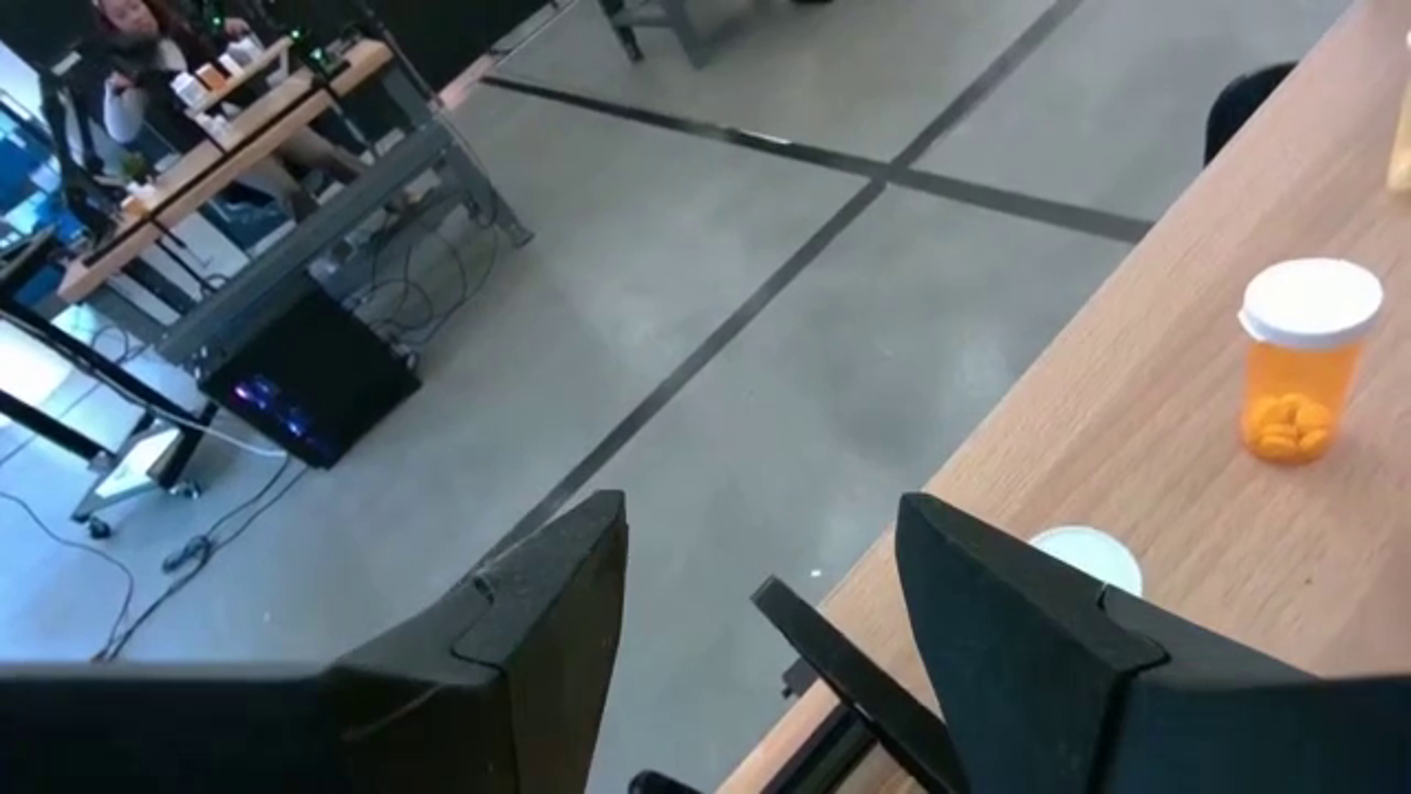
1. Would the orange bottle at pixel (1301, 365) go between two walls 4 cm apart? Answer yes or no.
Yes
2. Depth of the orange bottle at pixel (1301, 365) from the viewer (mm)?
182 mm
